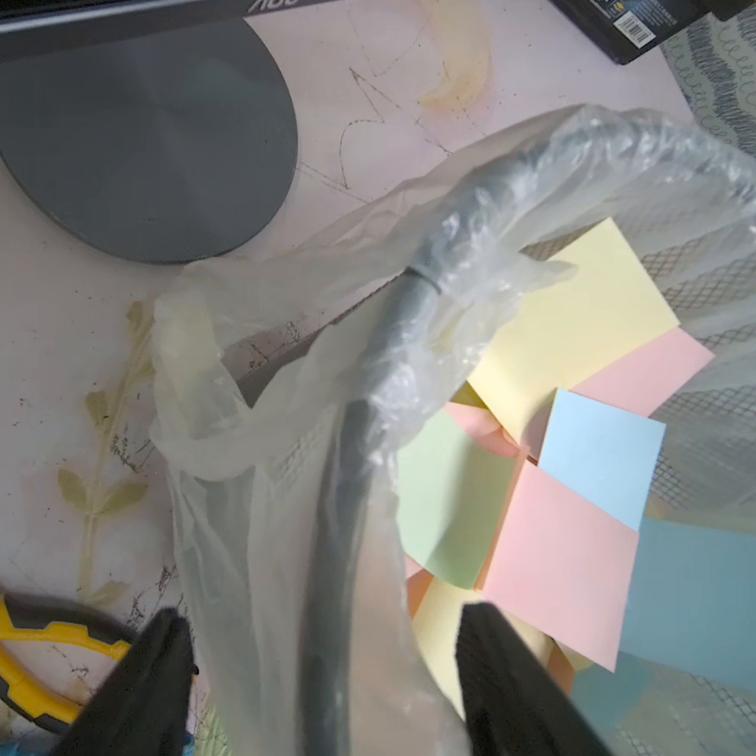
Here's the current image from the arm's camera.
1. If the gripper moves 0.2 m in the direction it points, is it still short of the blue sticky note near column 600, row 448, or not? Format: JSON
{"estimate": false}
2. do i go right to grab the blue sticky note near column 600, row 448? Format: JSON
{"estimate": true}
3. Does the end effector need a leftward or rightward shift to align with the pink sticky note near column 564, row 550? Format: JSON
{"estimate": "right"}
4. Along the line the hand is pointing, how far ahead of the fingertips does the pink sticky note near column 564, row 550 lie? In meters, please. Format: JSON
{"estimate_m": 0.078}
